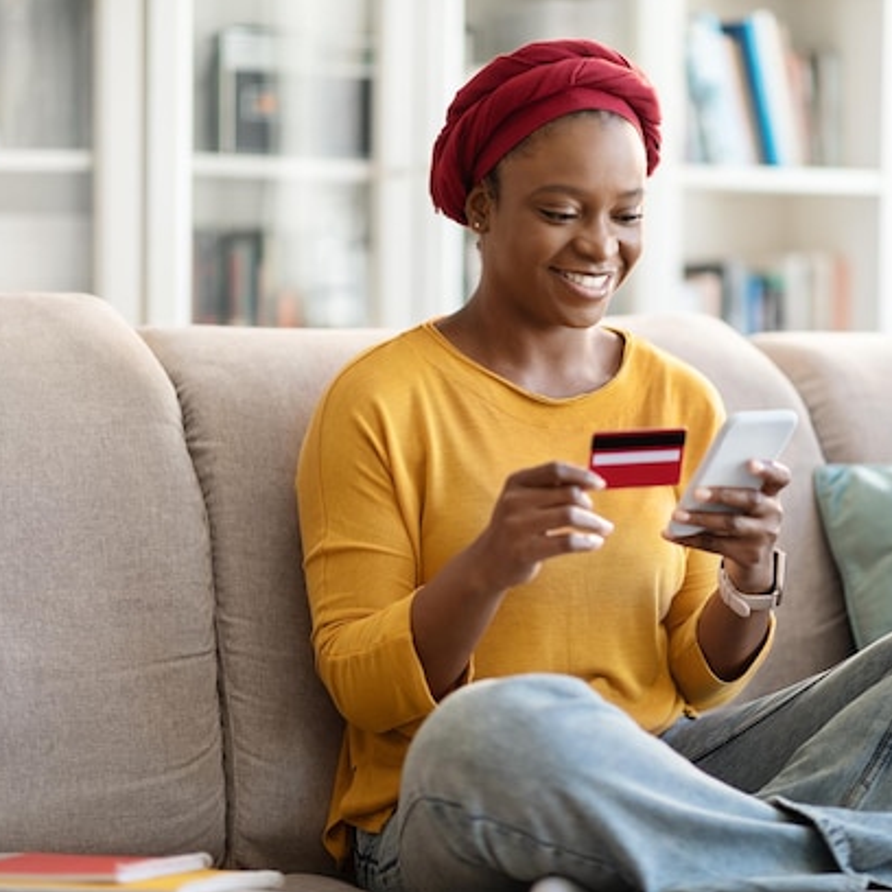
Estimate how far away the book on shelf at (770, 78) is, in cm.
380.9
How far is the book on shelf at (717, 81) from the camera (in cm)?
374.8
